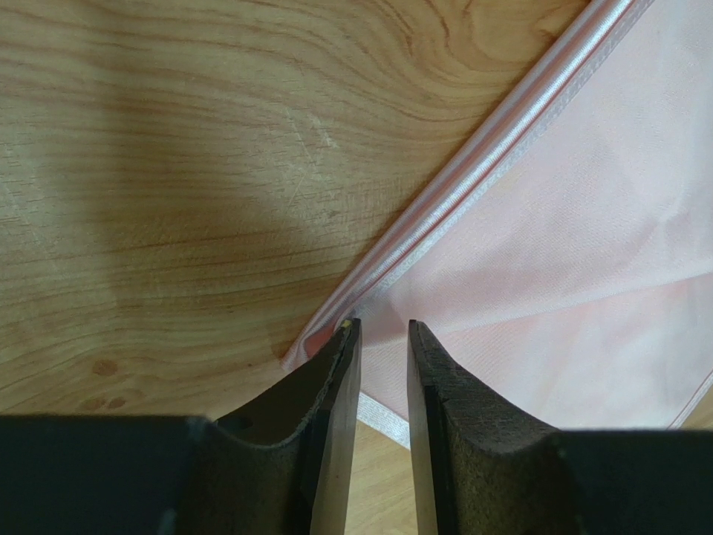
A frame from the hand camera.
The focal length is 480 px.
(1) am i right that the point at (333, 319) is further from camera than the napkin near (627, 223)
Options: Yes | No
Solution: No
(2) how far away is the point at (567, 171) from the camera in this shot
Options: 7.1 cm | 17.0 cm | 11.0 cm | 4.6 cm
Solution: 17.0 cm
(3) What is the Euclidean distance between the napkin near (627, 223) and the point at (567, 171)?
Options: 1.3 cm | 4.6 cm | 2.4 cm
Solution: 4.6 cm
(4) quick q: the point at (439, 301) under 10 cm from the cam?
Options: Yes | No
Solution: No
